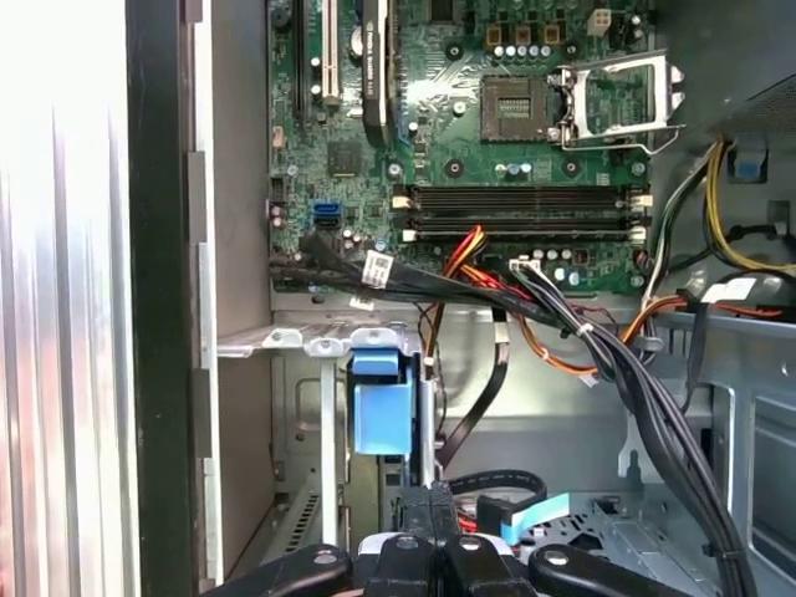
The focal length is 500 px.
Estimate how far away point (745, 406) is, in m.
0.227
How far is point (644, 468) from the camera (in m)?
0.281
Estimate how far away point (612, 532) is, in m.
0.302
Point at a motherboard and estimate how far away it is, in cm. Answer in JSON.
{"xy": [498, 124], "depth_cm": 31.6}
